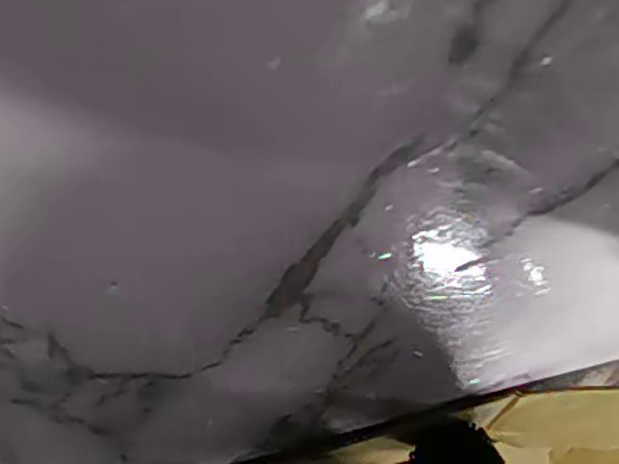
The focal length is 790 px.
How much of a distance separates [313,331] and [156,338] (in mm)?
24

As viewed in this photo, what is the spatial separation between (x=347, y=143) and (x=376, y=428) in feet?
0.247

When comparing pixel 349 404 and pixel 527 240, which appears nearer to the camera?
pixel 527 240

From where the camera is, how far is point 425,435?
14.1 centimetres

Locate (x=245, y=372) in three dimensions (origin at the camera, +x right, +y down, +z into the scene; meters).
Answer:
(-0.010, 0.021, 0.116)

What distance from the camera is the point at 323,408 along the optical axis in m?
0.138

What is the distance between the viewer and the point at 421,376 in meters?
0.141

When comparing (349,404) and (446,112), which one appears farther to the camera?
(349,404)

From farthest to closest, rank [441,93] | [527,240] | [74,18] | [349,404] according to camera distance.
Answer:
[349,404] → [527,240] → [441,93] → [74,18]

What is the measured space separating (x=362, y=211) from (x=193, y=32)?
3.4cm

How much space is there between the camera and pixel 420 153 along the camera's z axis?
0.086 metres

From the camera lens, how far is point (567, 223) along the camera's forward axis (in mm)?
110

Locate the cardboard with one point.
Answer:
(593, 443)

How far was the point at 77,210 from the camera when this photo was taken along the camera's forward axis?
0.075 metres

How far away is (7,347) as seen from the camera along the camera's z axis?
0.090 metres

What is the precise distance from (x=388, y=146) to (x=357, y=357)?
51mm

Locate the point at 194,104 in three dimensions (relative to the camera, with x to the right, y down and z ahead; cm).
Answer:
(-1.0, -1.1, 6.9)

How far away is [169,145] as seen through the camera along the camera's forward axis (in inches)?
2.84
